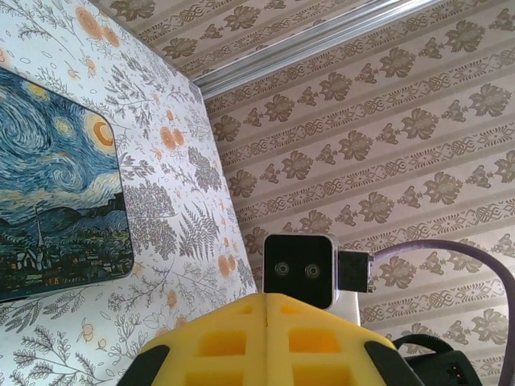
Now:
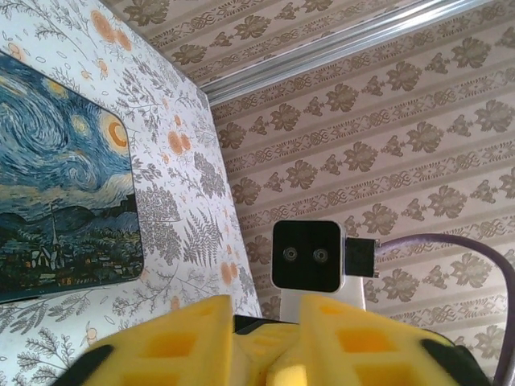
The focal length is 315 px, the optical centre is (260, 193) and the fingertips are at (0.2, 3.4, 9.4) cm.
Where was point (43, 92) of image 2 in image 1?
[23, 95]
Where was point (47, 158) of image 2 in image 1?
[29, 161]
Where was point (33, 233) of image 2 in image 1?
[18, 236]
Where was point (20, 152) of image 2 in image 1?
[1, 156]
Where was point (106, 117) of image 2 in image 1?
[91, 117]
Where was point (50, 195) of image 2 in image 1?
[34, 197]
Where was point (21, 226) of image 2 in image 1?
[5, 229]
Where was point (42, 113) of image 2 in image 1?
[23, 117]
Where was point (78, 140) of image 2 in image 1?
[62, 141]
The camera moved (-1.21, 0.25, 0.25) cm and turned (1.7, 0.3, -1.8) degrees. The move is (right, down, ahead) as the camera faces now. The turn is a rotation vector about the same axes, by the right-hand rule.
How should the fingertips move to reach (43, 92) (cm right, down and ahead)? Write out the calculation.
Match in image 1: (23, 95)
Lens distortion: small
Without the rotation = (23, 95) rotated by (-1.7, -0.3, 1.8) degrees = (26, 97)
Disparity in x = 26 - 43 = -17 px
Pixels from centre = 26 - 260 = -234 px
Depth = (focal length · move right - pixels from centre · move ahead) / disparity = (315 · (-1.21) - (-234) · 0.25) / (-17) = (-381.15 - (-58.5)) / (-17) = -322.65 / (-17) = 19.0 cm
Right of the camera ≈ -13.3 cm
Down from the camera ≈ -6.2 cm
Offset = (right, down, depth) - fingertips = (-13.3, -6.2, 19.0) - (0.2, 3.4, 9.4) = (-13.5, -9.6, 9.6) cm
Is that point where the fingertips would close? no
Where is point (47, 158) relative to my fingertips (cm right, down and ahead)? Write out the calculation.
Match in image 1: (29, 161)
Lens distortion: small
Without the rotation = (29, 161) rotated by (-1.7, -0.3, 1.8) degrees = (28, 163)
Disparity in x = 28 - 47 = -19 px
Pixels from centre = 28 - 260 = -232 px
Depth = (focal length · move right - pixels from centre · move ahead) / disparity = (315 · (-1.21) - (-232) · 0.25) / (-19) = (-381.15 - (-58)) / (-19) = -323.15 / (-19) = 17.0 cm
Right of the camera ≈ -11.7 cm
Down from the camera ≈ -1.9 cm
Offset = (right, down, depth) - fingertips = (-11.7, -1.9, 17.0) - (0.2, 3.4, 9.4) = (-11.9, -5.3, 7.6) cm
Is that point where the fingertips would close? no
